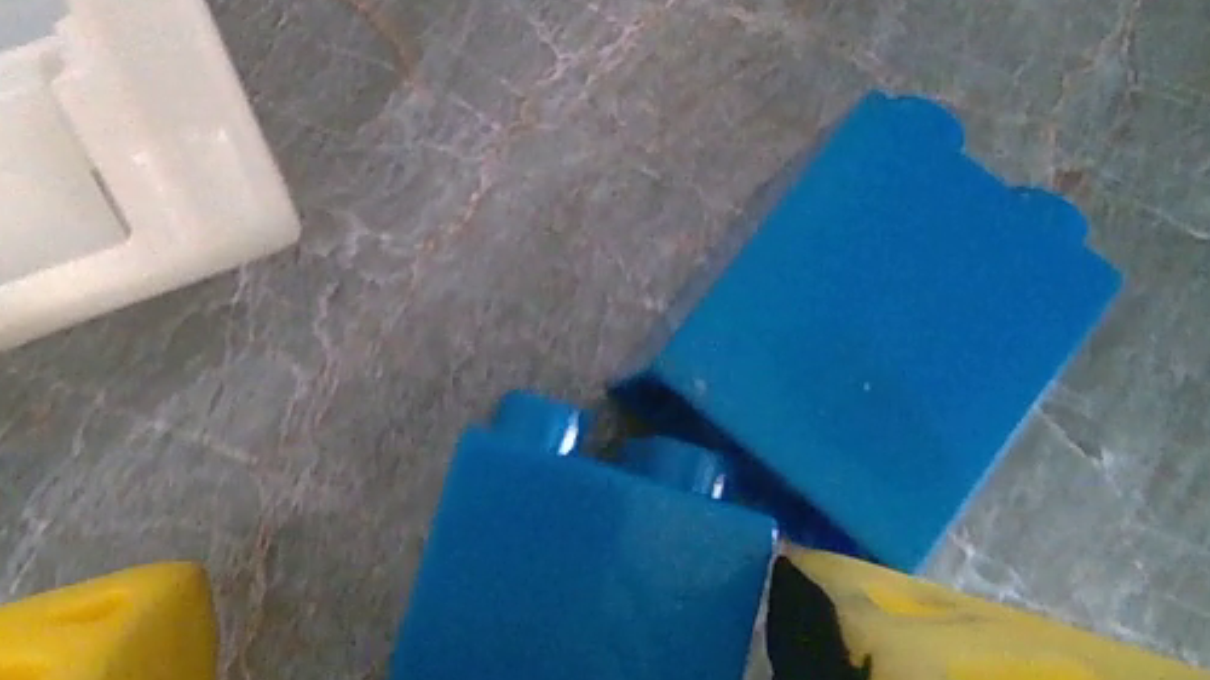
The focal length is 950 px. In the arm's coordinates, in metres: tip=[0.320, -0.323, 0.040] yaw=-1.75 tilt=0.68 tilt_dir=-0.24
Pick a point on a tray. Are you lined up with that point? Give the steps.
Tray: pixel (170, 134)
Going straight down, the gripper lands at: (481, 608)
Error right in the picture ≈ -0.028 m
Error up in the picture ≈ 0.044 m
Picture right, in the arm's axes = (cos(yaw), sin(yaw)) = (cos(-1.75), sin(-1.75)) = (-0.178, -0.984)
Picture up, in the arm's axes = (-sin(yaw), cos(yaw)) = (0.984, -0.178)
Move = error right × picture right + error up × picture up = -0.028 × (-0.178, -0.984) + 0.044 × (0.984, -0.178) = (0.048, 0.020) m
Target = tip + move = (0.320, -0.323) + (0.048, 0.020) = (0.368, -0.303) m
Length of the move = √(0.048² + 0.020²) = 0.052 m
Lined up (within 0.02 m)? 0.052 ≥ 0.02, so no
